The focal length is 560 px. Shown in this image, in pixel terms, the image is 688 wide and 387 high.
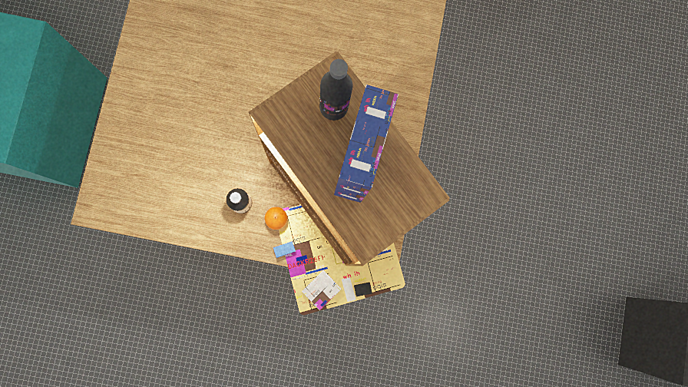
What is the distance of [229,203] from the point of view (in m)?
1.597

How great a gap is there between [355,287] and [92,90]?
139.4 centimetres

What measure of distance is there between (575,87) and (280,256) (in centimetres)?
161.2

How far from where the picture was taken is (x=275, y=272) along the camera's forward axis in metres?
2.309

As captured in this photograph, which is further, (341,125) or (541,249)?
(541,249)

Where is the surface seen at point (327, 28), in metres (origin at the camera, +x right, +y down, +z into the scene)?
(-0.053, -0.528, 1.791)

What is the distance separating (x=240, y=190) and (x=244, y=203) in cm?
3.9

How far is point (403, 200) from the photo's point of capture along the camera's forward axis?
1149 millimetres

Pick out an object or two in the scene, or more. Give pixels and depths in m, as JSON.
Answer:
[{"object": "block", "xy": [362, 289], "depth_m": 1.667}, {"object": "bottle", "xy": [239, 200], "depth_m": 1.569}, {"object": "box", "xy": [321, 290], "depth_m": 1.652}]

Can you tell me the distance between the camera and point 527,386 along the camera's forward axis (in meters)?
2.305

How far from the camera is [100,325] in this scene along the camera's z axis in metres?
2.244

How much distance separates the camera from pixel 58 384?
2206mm

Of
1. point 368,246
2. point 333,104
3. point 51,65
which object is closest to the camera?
point 333,104

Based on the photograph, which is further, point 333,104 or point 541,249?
point 541,249

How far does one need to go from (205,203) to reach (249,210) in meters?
0.134

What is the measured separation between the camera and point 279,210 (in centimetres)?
165.0

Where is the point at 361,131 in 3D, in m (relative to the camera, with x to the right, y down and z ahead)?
(0.029, -0.103, 0.932)

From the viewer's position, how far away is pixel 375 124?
935mm
